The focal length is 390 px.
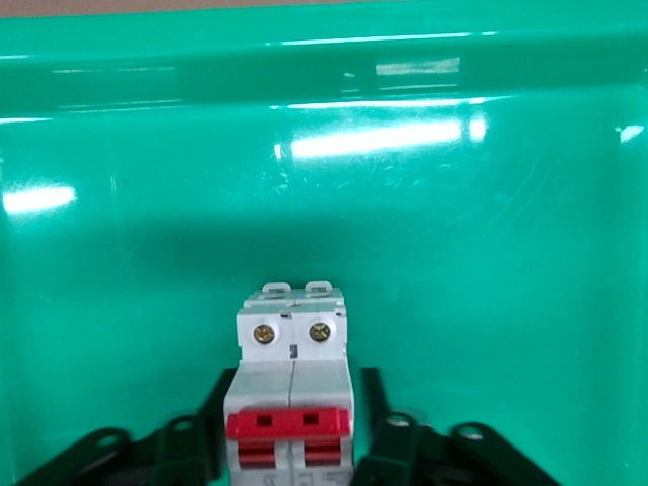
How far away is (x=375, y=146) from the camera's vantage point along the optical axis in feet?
0.526

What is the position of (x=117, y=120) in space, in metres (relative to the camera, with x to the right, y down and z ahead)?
(-0.084, -0.050, 0.156)

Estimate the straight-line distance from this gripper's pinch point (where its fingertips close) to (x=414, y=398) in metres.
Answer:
0.052

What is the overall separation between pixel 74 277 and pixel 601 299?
0.228 metres

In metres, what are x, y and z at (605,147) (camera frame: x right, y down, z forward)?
(0.117, -0.041, 0.162)

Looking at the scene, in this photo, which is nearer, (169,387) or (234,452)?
(234,452)

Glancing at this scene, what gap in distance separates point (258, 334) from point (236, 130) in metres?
0.082

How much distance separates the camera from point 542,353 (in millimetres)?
173

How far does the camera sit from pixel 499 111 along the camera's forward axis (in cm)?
15.9

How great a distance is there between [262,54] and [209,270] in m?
0.087

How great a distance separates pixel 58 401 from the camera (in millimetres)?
171

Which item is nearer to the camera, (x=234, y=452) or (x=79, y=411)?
(x=234, y=452)

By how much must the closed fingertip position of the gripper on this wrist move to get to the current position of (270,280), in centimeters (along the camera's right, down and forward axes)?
(-1.3, -4.4, 0.3)

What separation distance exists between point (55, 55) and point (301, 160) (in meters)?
0.092

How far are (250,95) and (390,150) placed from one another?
0.196 ft

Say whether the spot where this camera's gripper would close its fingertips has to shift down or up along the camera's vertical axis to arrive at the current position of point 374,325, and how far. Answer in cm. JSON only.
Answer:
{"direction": "up", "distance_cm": 2.5}

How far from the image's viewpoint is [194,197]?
0.161 metres

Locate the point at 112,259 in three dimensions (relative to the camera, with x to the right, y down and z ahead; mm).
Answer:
(-90, 6, 164)

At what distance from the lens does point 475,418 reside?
177 millimetres

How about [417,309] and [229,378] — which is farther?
[417,309]

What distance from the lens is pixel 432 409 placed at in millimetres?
176

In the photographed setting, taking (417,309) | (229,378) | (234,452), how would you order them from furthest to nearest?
(417,309)
(229,378)
(234,452)

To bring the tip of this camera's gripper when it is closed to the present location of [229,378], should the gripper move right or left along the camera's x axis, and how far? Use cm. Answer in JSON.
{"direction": "left", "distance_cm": 2.6}

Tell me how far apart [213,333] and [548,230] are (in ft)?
0.493

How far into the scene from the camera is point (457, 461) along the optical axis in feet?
0.336

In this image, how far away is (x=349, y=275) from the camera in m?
0.167

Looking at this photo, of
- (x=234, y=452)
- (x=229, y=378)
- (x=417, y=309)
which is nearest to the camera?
(x=234, y=452)
